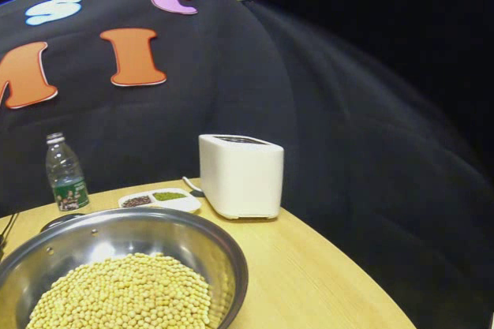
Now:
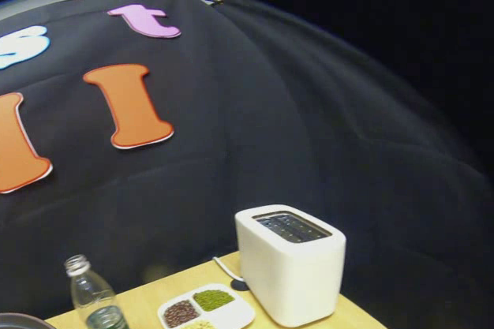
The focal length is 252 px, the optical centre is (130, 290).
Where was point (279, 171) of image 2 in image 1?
[262, 125]
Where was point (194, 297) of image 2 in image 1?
[153, 194]
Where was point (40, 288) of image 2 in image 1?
[23, 185]
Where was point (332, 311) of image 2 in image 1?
[274, 215]
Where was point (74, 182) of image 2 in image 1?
[72, 105]
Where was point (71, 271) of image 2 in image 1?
[49, 140]
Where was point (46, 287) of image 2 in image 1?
[28, 185]
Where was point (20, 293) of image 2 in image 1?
[6, 193]
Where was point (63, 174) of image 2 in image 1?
[65, 99]
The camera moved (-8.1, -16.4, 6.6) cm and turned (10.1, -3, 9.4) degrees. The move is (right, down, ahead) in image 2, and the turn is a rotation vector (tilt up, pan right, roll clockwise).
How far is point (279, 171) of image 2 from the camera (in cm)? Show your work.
Match in image 1: (262, 125)
Lens distortion: too large to triangulate
Depth by eye ≈ 58.2 cm
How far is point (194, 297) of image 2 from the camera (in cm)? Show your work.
Match in image 1: (153, 194)
Lens distortion: too large to triangulate
Depth by eye ≈ 48.5 cm
